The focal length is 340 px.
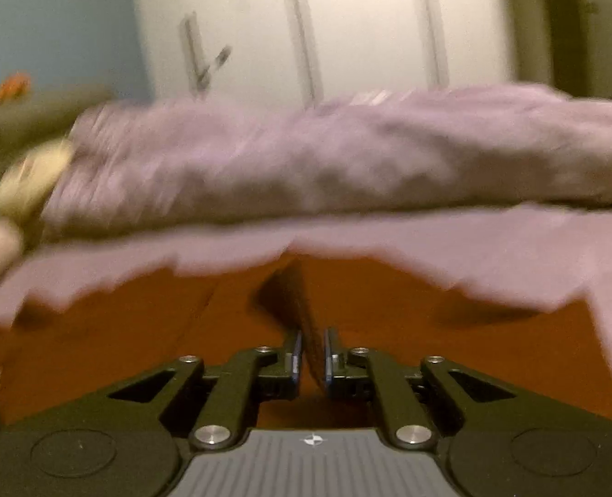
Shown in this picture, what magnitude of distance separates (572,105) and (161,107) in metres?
1.031

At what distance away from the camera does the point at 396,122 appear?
495mm

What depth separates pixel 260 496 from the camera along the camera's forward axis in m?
0.042

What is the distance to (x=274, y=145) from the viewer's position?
1.818 ft

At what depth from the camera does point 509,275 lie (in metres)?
0.310

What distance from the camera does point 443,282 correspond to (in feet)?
1.065

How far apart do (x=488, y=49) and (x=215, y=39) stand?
1817 mm

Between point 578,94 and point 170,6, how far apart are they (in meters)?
3.617

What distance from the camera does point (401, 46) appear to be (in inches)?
70.20

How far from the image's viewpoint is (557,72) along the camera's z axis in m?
2.515

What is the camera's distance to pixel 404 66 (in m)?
1.842

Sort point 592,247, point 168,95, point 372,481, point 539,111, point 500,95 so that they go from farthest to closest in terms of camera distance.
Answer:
point 168,95 → point 500,95 → point 539,111 → point 592,247 → point 372,481

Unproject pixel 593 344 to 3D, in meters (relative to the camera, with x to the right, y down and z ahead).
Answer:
(0.220, 0.073, 0.184)

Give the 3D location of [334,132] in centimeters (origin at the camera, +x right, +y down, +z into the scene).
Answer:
(4.6, -19.1, 53.8)

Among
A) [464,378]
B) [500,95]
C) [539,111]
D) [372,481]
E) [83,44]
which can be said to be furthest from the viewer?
[83,44]

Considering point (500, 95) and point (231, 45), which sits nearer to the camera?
point (500, 95)

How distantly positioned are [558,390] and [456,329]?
10.6 centimetres

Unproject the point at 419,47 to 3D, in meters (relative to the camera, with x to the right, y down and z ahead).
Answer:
(0.692, -1.238, 1.753)

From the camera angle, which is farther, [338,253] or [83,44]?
[83,44]

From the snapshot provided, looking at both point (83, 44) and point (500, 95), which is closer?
point (500, 95)

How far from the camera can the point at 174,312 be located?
37.2cm

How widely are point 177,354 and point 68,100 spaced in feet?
5.674

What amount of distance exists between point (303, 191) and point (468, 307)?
0.324m
